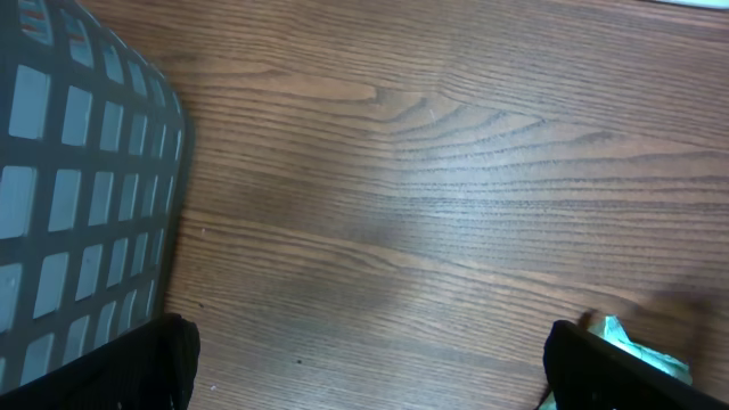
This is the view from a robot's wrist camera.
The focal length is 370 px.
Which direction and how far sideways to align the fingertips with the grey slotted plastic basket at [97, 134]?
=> Left: 4.8 inches
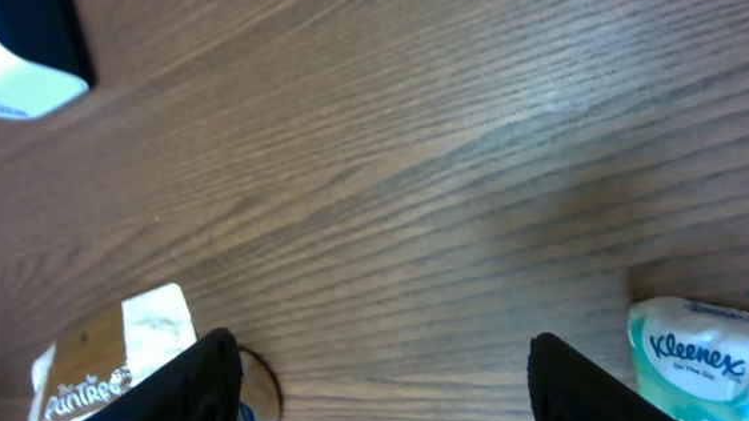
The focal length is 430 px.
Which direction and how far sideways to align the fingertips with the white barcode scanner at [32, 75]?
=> Left: 9.1 inches
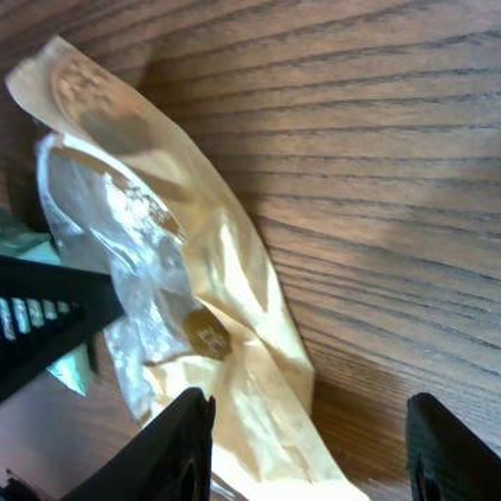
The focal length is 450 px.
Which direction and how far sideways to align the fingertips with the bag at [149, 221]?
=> Left: 2.5 inches
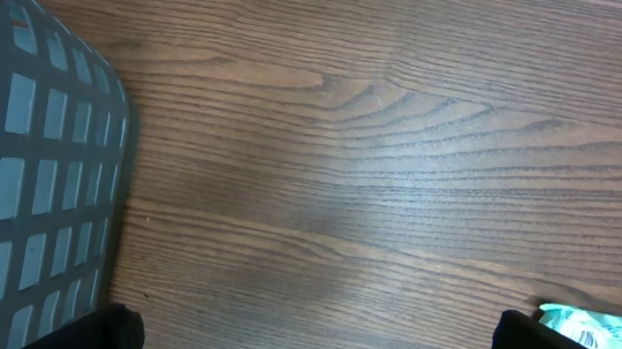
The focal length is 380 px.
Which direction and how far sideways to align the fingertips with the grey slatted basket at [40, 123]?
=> Left: 4.8 inches
